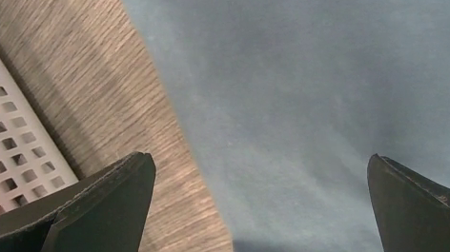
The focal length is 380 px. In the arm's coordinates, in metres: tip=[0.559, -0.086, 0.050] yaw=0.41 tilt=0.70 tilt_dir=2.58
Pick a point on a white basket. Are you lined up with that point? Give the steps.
White basket: pixel (14, 165)
Spot straight below the gripper: (287, 137)
Offset right in the picture ≈ -0.141 m
Offset up in the picture ≈ -0.026 m
Picture right, in the arm's axes = (cos(yaw), sin(yaw)) = (cos(0.41), sin(0.41)) = (0.917, 0.399)
Picture up, in the arm's axes = (-sin(yaw), cos(yaw)) = (-0.399, 0.917)
Move = offset right × picture right + offset up × picture up = -0.141 × (0.917, 0.399) + (-0.026) × (-0.399, 0.917) = (-0.119, -0.080) m
New position = tip + move = (0.559, -0.086) + (-0.119, -0.080) = (0.440, -0.166) m
Distance to move = √((-0.119)² + (-0.080)²) = 0.143 m
Lined up (within 0.02 m)? 0.143 ≥ 0.02, so no
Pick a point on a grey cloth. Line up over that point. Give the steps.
Grey cloth: pixel (328, 27)
Spot straight below the gripper: (287, 137)
Offset right in the picture ≈ 0.017 m
Offset up in the picture ≈ 0.050 m
Picture right, in the arm's axes = (cos(yaw), sin(yaw)) = (cos(0.41), sin(0.41)) = (0.917, 0.399)
Picture up, in the arm's axes = (-sin(yaw), cos(yaw)) = (-0.399, 0.917)
Move = offset right × picture right + offset up × picture up = 0.017 × (0.917, 0.399) + 0.050 × (-0.399, 0.917) = (-0.004, 0.053) m
New position = tip + move = (0.559, -0.086) + (-0.004, 0.053) = (0.555, -0.033) m
Distance to move = √((-0.004)² + 0.053²) = 0.053 m
Lined up before the move (within 0.02 m)? 0.053 ≥ 0.02, so no
